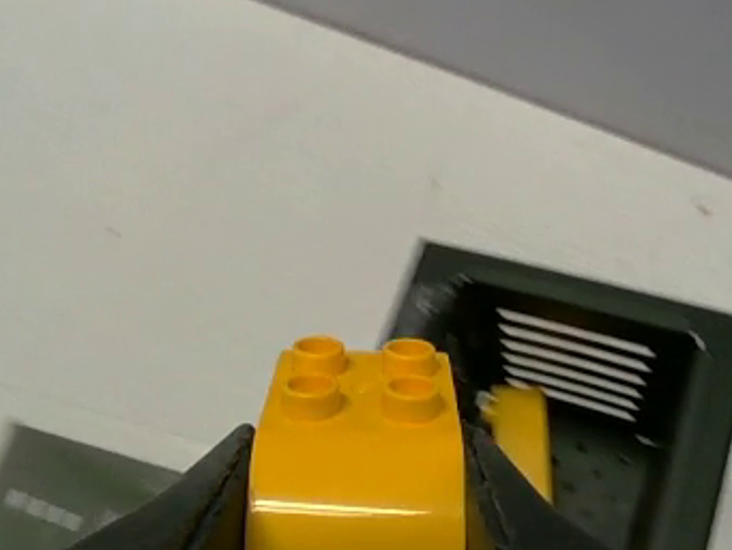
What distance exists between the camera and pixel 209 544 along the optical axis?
0.10 metres

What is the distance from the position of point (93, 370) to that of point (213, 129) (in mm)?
151

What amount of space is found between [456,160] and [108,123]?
0.21 meters

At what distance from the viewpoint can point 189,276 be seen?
1.449 feet

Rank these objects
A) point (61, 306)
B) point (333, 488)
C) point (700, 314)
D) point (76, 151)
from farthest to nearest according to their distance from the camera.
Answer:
point (76, 151) → point (61, 306) → point (700, 314) → point (333, 488)

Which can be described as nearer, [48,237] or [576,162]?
[576,162]

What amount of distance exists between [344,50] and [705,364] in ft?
1.04

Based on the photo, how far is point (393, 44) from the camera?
1.591ft

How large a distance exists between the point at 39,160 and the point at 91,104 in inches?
1.77

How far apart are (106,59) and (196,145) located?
0.10 m

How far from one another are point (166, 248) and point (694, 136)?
0.27 metres

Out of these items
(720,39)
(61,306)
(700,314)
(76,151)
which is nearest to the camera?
(700,314)

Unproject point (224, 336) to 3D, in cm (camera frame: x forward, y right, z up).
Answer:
(42.1, -7.0, -3.1)

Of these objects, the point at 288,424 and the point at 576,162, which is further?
the point at 576,162

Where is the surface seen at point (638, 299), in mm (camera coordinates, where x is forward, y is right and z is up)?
(251, 82, -8)

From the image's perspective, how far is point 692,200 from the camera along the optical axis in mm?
409

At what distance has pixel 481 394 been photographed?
326 mm

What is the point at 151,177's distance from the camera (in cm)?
47.7

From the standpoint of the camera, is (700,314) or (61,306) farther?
(61,306)

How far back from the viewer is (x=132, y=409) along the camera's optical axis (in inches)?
16.20

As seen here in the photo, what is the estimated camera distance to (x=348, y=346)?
0.41 m

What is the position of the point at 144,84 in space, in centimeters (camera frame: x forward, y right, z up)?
(51.0, -12.9, 11.0)

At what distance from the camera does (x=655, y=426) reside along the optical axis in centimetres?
31.0
